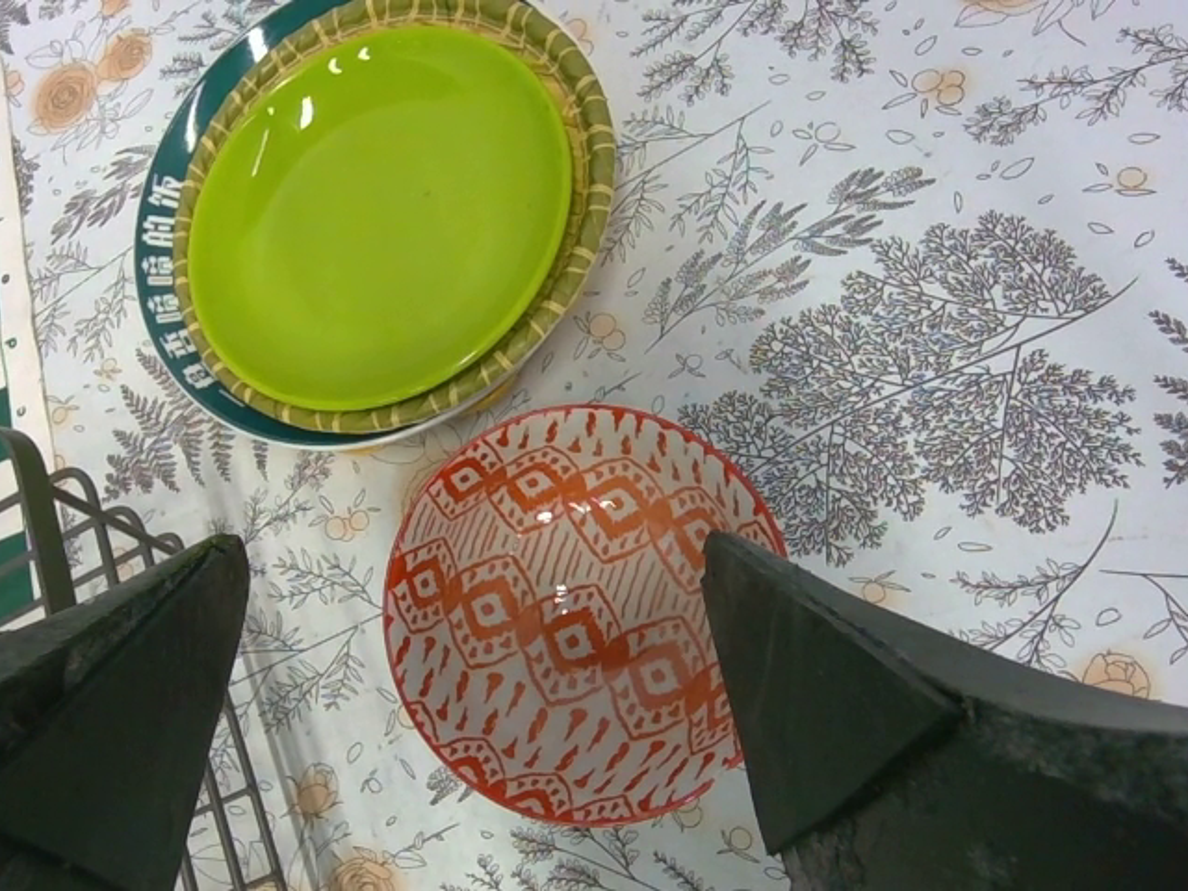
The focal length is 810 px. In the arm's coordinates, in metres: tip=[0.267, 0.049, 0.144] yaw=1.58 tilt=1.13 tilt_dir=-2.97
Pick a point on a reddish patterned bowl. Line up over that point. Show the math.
Reddish patterned bowl: pixel (542, 611)
Spot straight below the gripper: (599, 592)
Error right in the image ≈ -0.020 m
Error up in the image ≈ -0.006 m
Image right, in the arm's axes = (cos(yaw), sin(yaw)) = (cos(1.58), sin(1.58)) = (-0.009, 1.000)
Image up, in the arm's axes = (-sin(yaw), cos(yaw)) = (-1.000, -0.009)
Move = error right · image right + error up · image up = -0.020 · (-0.009, 1.000) + (-0.006) · (-1.000, -0.009) = (0.006, -0.020) m
Goal = tip + move = (0.267, 0.049) + (0.006, -0.020) = (0.273, 0.029) m
Length of the move = √(0.006² + (-0.020)²) = 0.021 m
Lined up already (within 0.02 m)? 0.021 ≥ 0.02, so no
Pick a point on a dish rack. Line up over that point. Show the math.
Dish rack: pixel (51, 496)
Spot straight below the gripper: (599, 592)
Error right in the image ≈ -0.136 m
Error up in the image ≈ 0.023 m
Image right, in the arm's axes = (cos(yaw), sin(yaw)) = (cos(1.58), sin(1.58)) = (-0.009, 1.000)
Image up, in the arm's axes = (-sin(yaw), cos(yaw)) = (-1.000, -0.009)
Move = error right · image right + error up · image up = -0.136 · (-0.009, 1.000) + 0.023 · (-1.000, -0.009) = (-0.022, -0.136) m
Goal = tip + move = (0.267, 0.049) + (-0.022, -0.136) = (0.245, -0.087) m
Length of the move = √((-0.022)² + (-0.136)²) = 0.138 m
Lined up already (within 0.02 m)? 0.138 ≥ 0.02, so no
